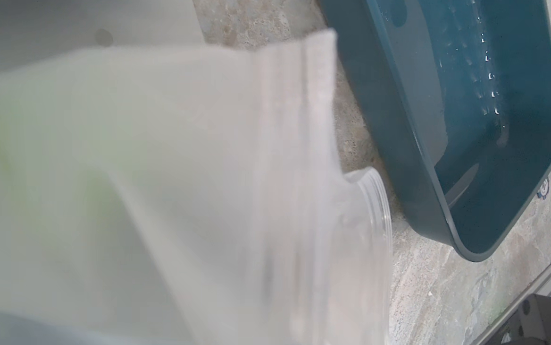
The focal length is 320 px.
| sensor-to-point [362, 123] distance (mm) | 287 |
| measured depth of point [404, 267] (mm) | 317 |
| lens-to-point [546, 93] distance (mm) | 330 |
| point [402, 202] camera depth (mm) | 298 |
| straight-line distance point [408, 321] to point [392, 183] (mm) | 145 |
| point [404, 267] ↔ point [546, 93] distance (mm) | 253 |
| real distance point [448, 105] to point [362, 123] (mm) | 134 |
